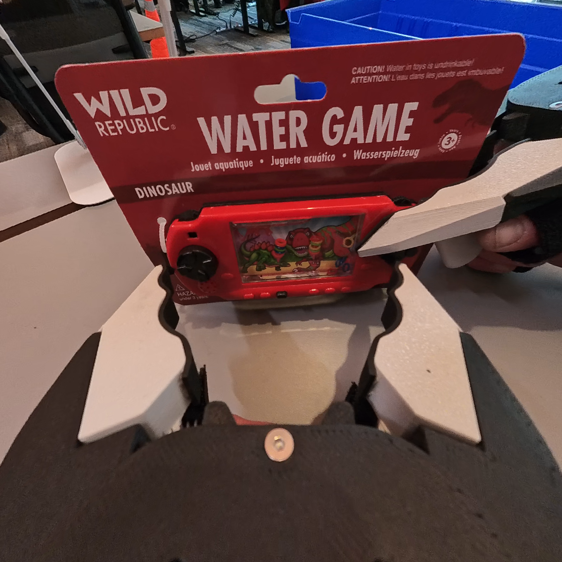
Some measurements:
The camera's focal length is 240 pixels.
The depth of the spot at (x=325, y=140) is 4.4 in.
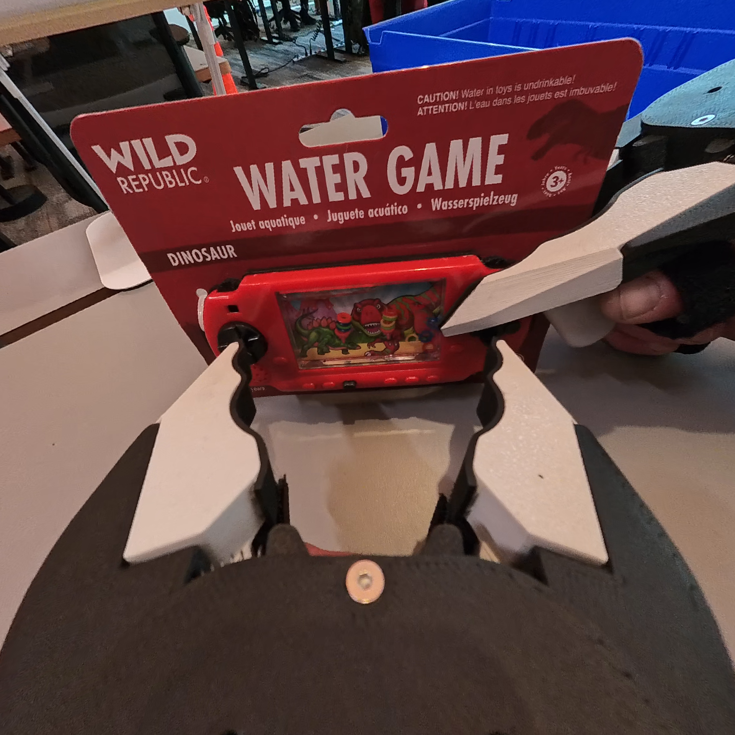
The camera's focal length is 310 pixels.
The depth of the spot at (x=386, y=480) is 6.5 in.
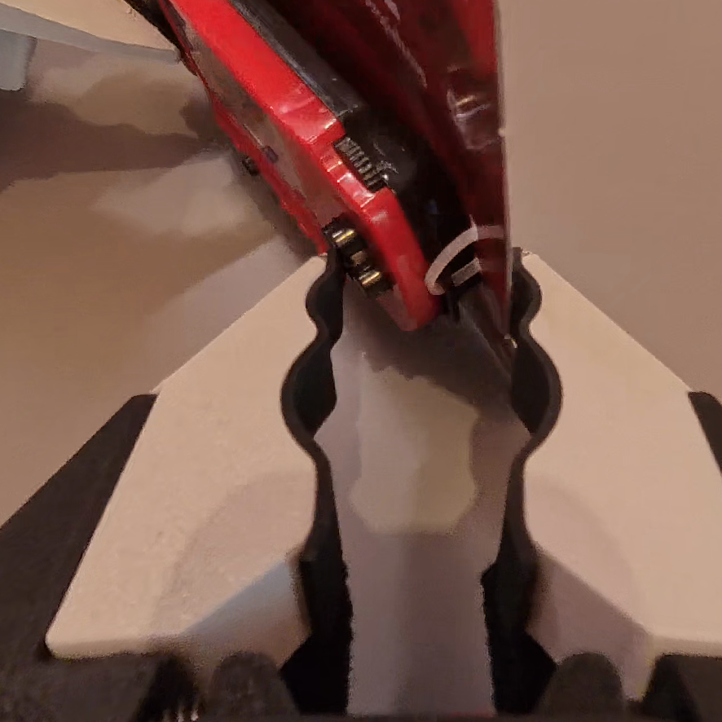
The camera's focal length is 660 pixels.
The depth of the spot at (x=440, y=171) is 5.1 in.
